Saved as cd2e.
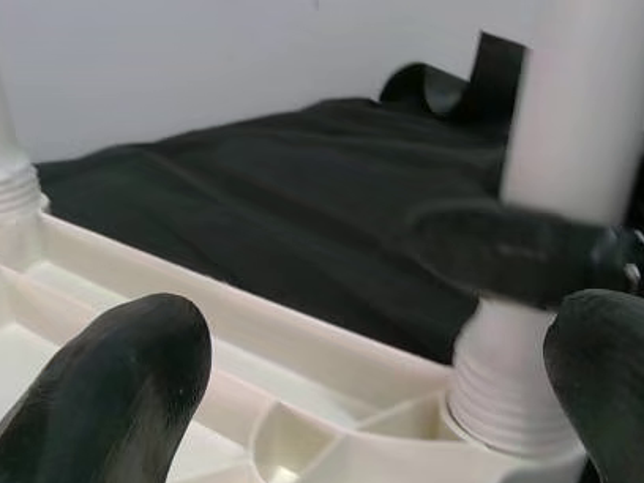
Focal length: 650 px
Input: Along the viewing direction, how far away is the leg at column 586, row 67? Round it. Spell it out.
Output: Eighteen centimetres.
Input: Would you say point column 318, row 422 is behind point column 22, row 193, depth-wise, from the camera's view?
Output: No.
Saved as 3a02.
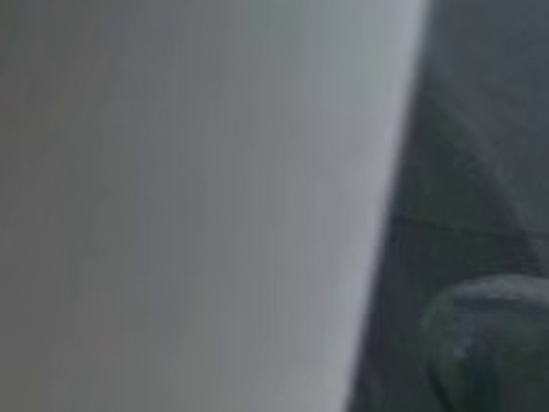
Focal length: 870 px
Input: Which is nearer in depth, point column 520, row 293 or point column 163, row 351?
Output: Point column 163, row 351.
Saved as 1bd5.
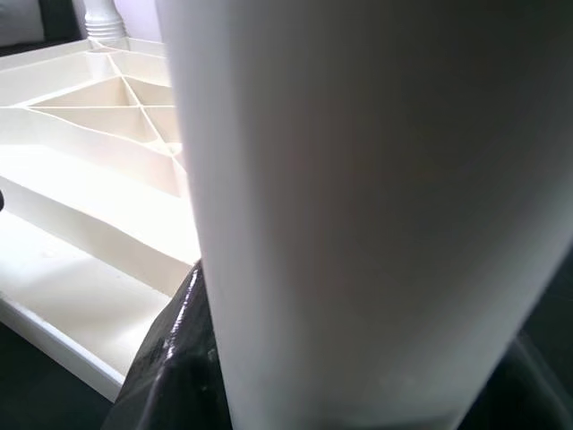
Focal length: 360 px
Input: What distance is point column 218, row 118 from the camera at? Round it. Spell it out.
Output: Five centimetres.
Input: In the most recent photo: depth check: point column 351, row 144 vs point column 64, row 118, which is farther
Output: Point column 64, row 118.
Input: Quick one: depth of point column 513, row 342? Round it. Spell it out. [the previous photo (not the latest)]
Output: Seven centimetres.
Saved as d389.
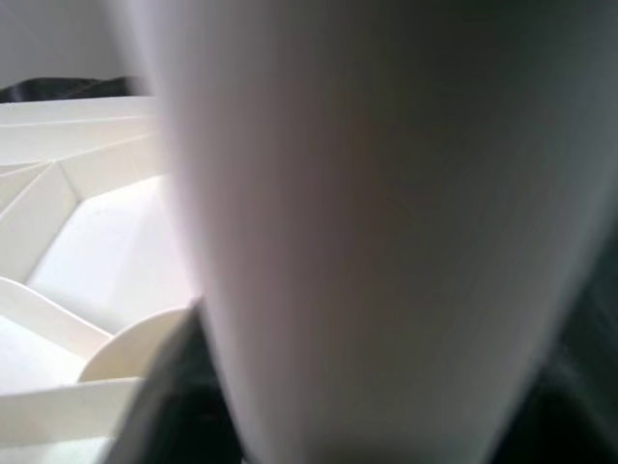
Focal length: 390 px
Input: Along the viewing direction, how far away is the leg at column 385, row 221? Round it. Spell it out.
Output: Five centimetres.
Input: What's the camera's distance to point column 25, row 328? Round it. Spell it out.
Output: Eighteen centimetres.
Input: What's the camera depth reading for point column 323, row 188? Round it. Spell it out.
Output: Five centimetres.
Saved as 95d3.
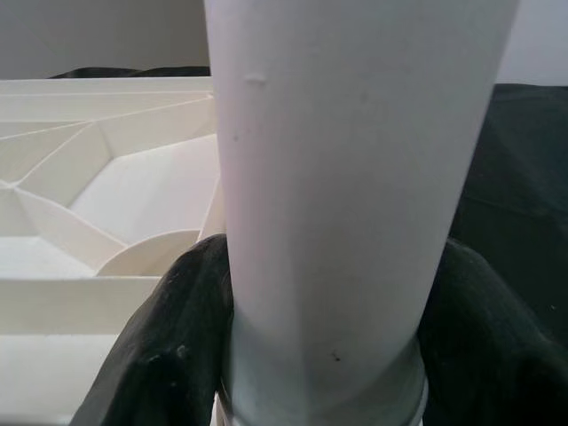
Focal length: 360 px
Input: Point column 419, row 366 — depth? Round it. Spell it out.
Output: Seven centimetres.
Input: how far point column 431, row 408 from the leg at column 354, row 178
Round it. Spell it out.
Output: Five centimetres.
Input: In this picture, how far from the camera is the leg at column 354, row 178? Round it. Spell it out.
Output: Five centimetres.
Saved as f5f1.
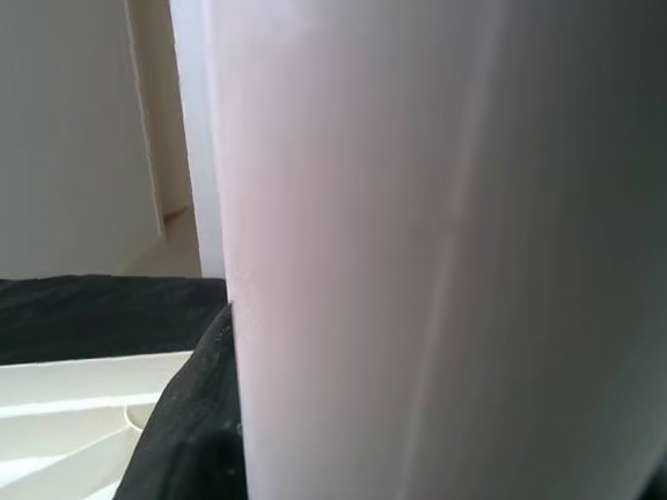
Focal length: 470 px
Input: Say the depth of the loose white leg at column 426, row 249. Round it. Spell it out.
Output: Five centimetres.
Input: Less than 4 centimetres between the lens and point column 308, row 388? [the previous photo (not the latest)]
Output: No.
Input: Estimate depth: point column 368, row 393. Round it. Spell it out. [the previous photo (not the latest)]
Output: Seven centimetres.
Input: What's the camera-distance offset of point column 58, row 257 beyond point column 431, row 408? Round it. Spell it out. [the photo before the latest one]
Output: Twelve centimetres.
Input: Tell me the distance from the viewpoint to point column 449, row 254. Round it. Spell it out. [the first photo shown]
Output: Twenty centimetres.
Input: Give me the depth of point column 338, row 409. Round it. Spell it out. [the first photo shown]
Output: Twenty-seven centimetres.
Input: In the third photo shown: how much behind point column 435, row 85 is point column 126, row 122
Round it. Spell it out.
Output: Twenty-three centimetres.
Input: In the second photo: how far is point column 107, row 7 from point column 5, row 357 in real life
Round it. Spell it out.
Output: Three centimetres.
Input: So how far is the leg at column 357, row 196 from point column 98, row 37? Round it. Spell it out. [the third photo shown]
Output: Fifty-one centimetres.
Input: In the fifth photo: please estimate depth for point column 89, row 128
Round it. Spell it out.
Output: Twenty-six centimetres.
